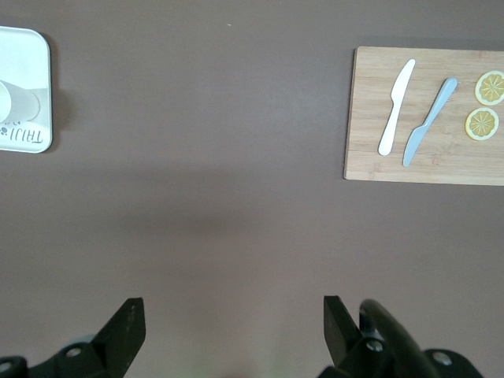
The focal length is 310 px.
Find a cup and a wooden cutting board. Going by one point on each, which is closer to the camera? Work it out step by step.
Cup: at (20, 105), depth: about 51.7 cm
Wooden cutting board: at (449, 157), depth: about 57.2 cm
Comparison: 51.7 < 57.2
Answer: cup
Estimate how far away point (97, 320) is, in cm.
65.3
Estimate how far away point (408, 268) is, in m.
0.624
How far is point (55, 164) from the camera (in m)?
0.593
